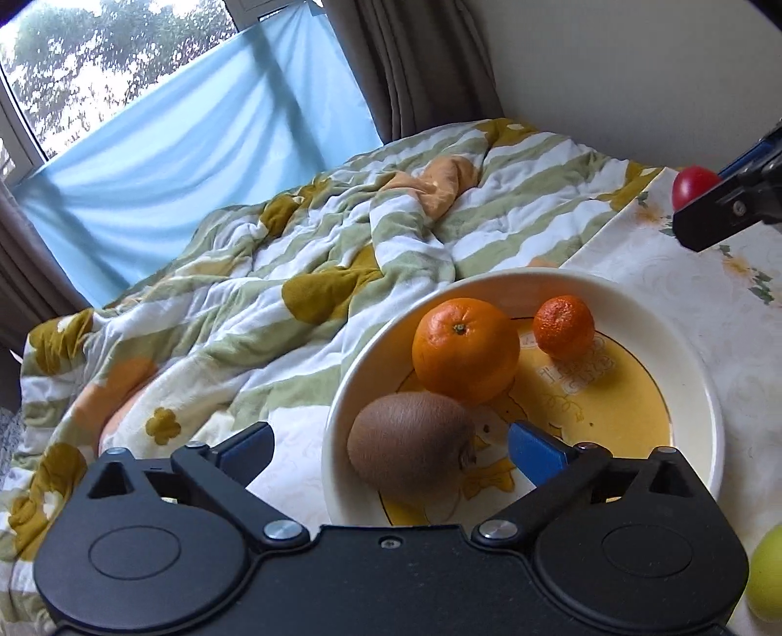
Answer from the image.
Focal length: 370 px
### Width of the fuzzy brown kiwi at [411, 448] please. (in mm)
60

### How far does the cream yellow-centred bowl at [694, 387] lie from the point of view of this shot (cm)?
13.0

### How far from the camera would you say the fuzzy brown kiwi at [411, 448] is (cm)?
15.1

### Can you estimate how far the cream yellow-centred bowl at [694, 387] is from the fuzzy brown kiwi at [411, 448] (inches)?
5.6

